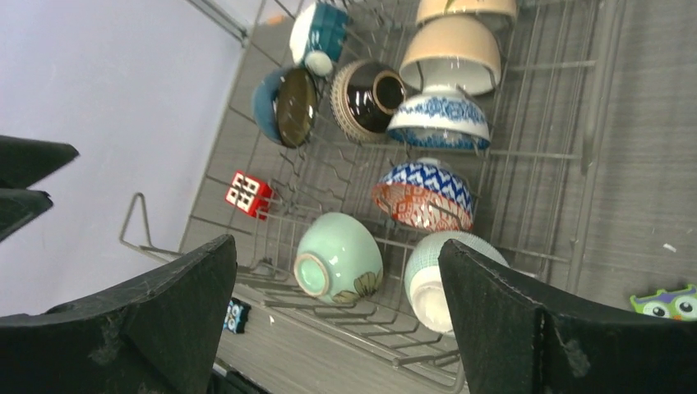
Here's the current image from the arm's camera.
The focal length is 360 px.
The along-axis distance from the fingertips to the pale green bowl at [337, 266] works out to 119 millimeters.
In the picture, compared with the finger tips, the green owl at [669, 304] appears lower.
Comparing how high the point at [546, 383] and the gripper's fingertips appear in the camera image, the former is lower.
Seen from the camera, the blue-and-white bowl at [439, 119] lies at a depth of 355 millimeters.
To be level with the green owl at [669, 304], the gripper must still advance 46 millimeters.
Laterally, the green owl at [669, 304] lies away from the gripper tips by 287 millimeters right.
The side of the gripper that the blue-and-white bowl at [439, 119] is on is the right.
